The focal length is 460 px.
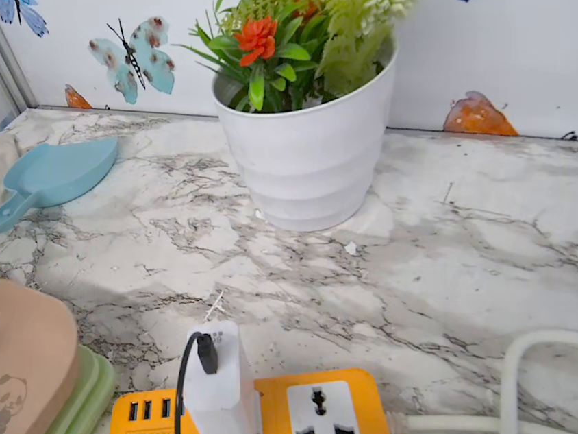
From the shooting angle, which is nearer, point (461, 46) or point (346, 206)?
point (346, 206)

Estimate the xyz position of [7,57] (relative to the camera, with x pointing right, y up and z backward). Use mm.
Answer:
(-452, 250, -690)

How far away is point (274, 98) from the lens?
33.7 centimetres

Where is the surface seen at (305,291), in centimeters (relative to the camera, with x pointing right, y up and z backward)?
(1.0, -5.3, -36.1)

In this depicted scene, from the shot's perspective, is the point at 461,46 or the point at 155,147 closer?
the point at 461,46

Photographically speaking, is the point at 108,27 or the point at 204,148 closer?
the point at 204,148

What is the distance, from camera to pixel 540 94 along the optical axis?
0.468 meters

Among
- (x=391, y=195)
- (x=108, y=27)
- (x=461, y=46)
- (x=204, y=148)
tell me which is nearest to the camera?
(x=391, y=195)

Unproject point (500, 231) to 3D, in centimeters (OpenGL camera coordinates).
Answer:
(14.0, -1.3, -38.6)

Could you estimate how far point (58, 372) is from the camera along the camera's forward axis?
0.262 m

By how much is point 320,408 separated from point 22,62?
0.711m

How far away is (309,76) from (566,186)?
8.20 inches

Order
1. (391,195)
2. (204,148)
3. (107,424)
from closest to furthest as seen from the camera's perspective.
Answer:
(107,424)
(391,195)
(204,148)

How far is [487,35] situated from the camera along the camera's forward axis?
0.455 m

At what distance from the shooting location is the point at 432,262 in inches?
14.57

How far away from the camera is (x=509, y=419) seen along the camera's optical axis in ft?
0.870

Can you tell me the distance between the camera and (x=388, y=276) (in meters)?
0.364

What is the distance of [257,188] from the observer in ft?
1.242

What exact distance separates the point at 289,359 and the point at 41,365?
170 mm

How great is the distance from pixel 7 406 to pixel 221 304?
17.3cm

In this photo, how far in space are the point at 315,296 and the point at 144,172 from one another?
0.844ft

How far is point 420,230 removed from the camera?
39.4 centimetres

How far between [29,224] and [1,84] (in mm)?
376
